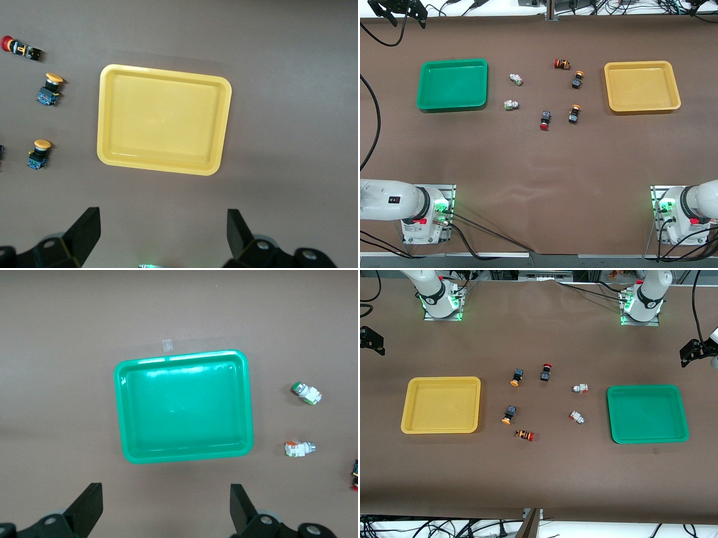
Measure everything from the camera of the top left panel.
the yellow tray at <161, 120> width, estimated (cm) = 33.7
